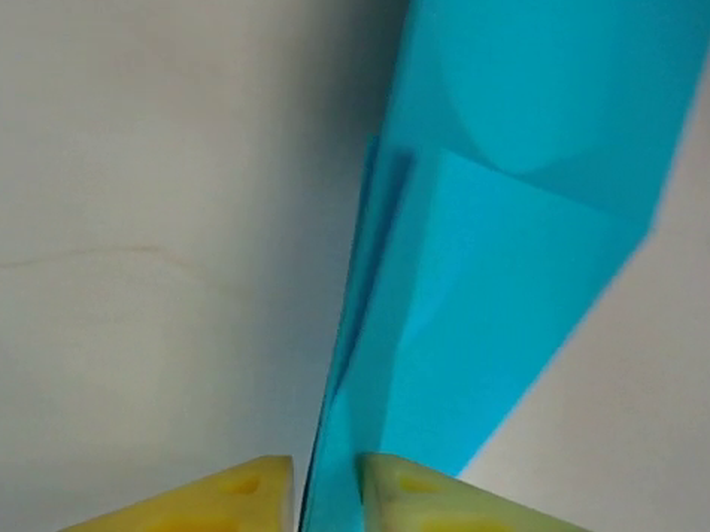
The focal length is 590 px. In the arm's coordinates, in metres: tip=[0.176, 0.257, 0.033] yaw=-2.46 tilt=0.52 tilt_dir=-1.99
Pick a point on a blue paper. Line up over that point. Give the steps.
Blue paper: at (558, 36)
Spot straight below the gripper: (318, 471)
Error right in the picture ≈ 0.059 m
Error up in the picture ≈ 0.074 m
Picture right, in the arm's axes = (cos(yaw), sin(yaw)) = (cos(-2.46), sin(-2.46)) = (-0.777, -0.630)
Picture up, in the arm's axes = (-sin(yaw), cos(yaw)) = (0.630, -0.777)
Move = error right × picture right + error up × picture up = 0.059 × (-0.777, -0.630) + 0.074 × (0.630, -0.777) = (0.001, -0.095) m
Target = tip + move = (0.176, 0.257) + (0.001, -0.095) = (0.177, 0.162) m
Distance to move = √(0.001² + (-0.095)²) = 0.095 m
Lined up before moving (within 0.02 m)? 0.095 ≥ 0.02, so no
